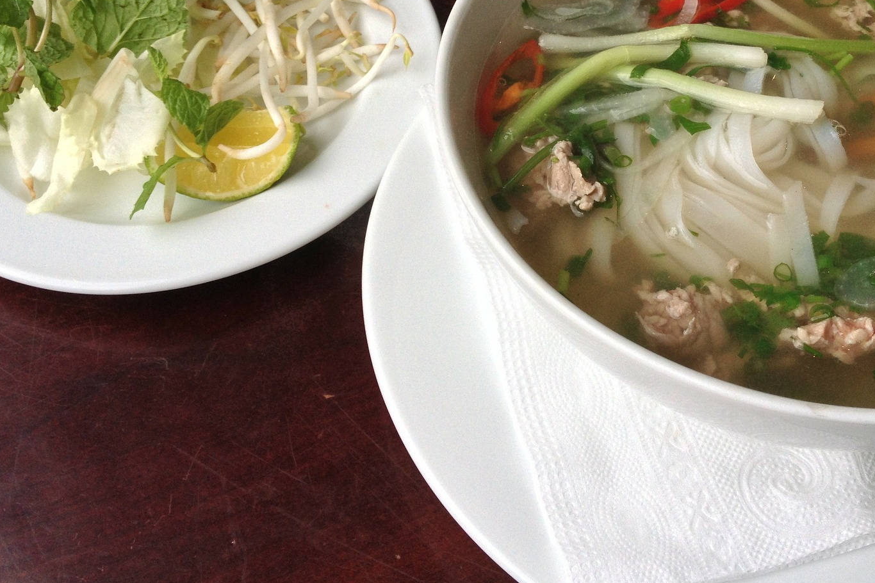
Operator: Longest side of the lime wedge — how long? (Unit: cm) No need to be exact.
Robot: 4
Operator: dist the lime wedge at (233,167) to the sliced onion at (585,13)? (Unit: cm) No need to be exact.
Robot: 11
Operator: So how far away from us is the sliced onion at (585,13) in this picture? (Unit: cm) No need to be exact.
Robot: 35
